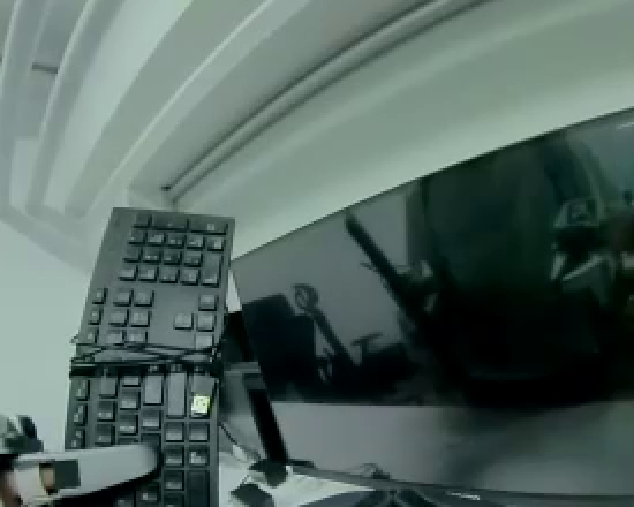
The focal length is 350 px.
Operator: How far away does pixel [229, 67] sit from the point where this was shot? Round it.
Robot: 1.01 metres
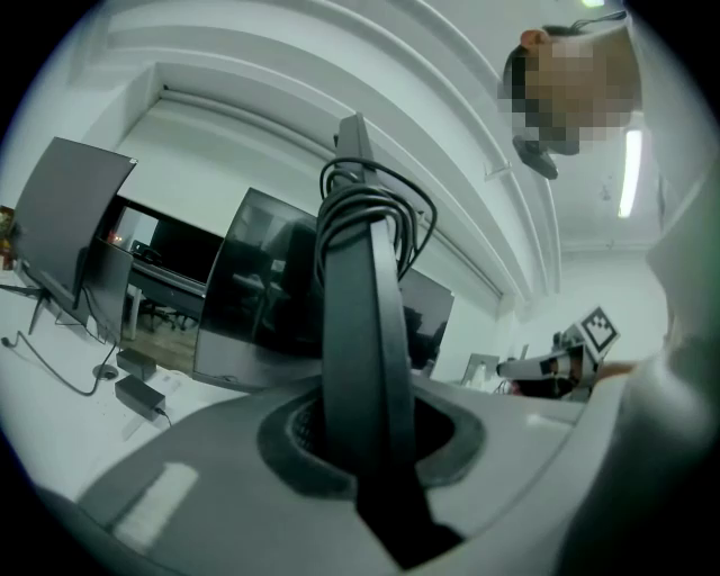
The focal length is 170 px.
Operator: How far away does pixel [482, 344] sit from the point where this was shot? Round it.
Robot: 1.73 metres
